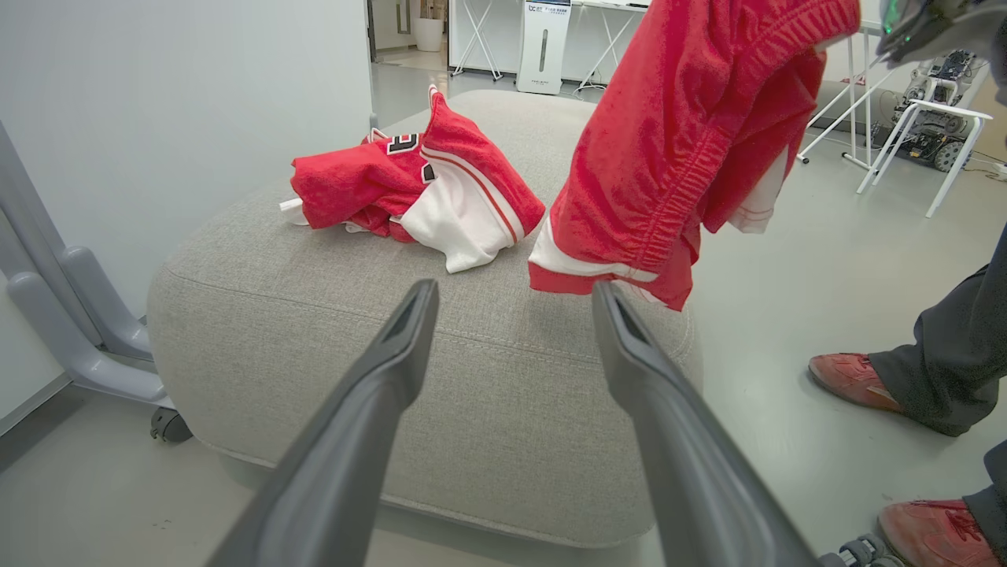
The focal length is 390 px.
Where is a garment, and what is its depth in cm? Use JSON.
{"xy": [690, 138], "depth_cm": 19.0}
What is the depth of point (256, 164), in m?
0.821
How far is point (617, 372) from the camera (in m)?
0.089
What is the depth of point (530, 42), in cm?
271.7
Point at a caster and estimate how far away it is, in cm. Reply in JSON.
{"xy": [169, 430], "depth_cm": 51.0}
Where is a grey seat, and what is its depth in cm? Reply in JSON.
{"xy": [278, 292], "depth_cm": 32.6}
